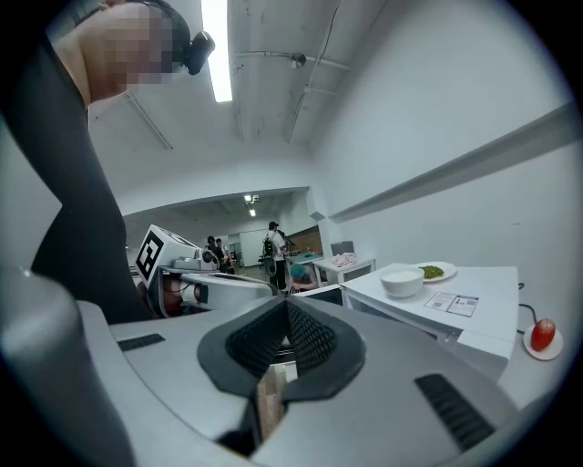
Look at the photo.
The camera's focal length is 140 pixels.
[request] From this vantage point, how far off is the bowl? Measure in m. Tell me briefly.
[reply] 0.22 m or so.
